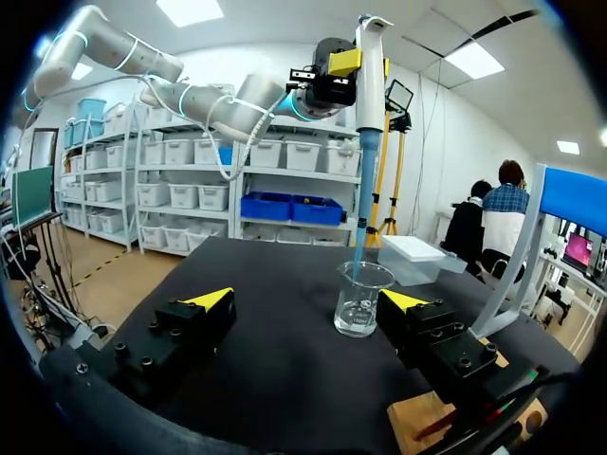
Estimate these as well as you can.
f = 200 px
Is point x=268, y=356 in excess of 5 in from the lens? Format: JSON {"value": true}
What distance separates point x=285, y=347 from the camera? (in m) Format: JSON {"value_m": 0.193}
